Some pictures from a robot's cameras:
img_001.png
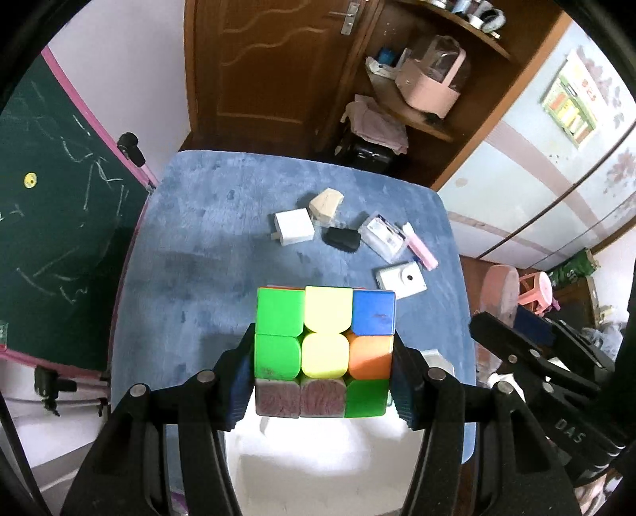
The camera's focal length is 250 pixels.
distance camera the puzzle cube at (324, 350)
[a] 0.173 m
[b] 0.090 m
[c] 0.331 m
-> [b] 0.090 m
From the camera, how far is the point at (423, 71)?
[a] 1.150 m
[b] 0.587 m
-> [b] 0.587 m
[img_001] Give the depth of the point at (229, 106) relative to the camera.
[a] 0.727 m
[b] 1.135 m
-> [b] 1.135 m
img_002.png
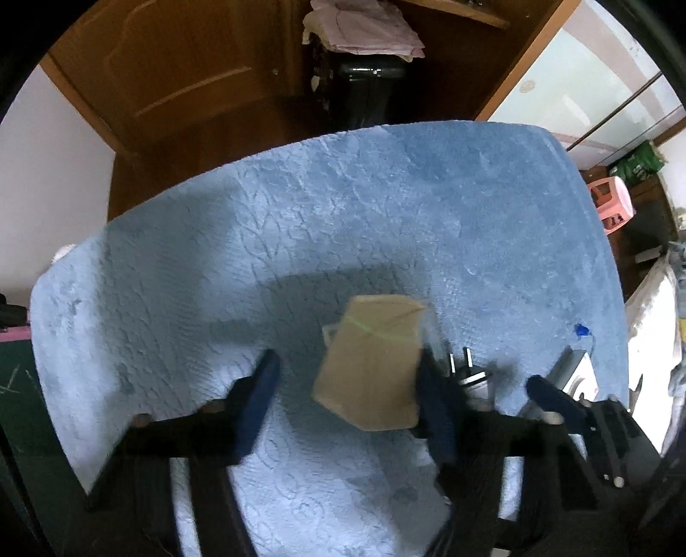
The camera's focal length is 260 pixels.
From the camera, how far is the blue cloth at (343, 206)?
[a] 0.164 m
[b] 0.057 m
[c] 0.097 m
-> [a] 0.164 m
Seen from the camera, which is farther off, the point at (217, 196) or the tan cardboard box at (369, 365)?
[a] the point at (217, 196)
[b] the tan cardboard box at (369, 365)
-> [a] the point at (217, 196)
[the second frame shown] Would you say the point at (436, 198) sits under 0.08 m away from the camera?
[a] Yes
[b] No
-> [b] No
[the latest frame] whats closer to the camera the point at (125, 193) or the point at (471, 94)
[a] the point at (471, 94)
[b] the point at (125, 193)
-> [a] the point at (471, 94)
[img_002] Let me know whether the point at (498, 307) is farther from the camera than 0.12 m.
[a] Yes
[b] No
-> [a] Yes
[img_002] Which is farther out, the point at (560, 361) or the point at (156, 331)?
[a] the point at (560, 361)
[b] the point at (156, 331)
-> [a] the point at (560, 361)
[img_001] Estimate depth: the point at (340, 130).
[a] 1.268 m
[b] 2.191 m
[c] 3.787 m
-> [a] 1.268 m
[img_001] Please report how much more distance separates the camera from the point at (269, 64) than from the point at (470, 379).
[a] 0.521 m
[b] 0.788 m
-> [a] 0.521 m
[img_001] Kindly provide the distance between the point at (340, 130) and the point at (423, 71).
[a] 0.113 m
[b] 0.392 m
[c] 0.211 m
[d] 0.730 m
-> [d] 0.730 m
